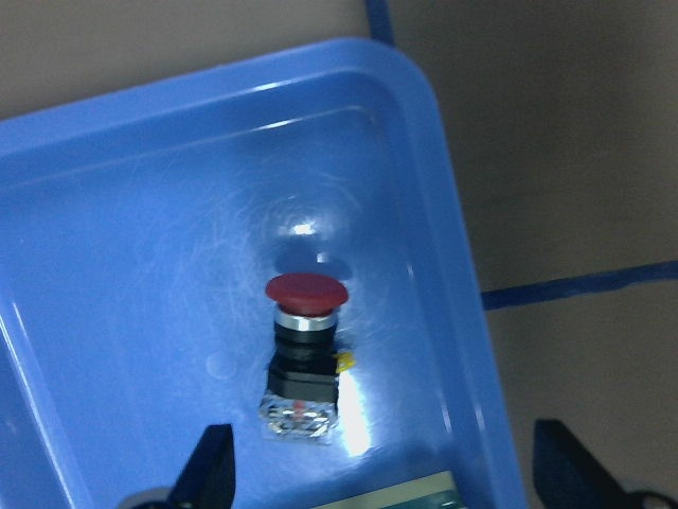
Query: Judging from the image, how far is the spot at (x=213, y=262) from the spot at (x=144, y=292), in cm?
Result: about 3.8 centimeters
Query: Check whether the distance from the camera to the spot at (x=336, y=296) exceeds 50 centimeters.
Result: no
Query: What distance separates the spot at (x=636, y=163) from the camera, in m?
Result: about 0.222 meters
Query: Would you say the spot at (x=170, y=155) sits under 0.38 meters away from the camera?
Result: yes
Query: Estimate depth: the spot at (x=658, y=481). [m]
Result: about 0.252 meters
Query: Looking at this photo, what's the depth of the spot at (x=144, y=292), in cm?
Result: about 23.9 centimeters
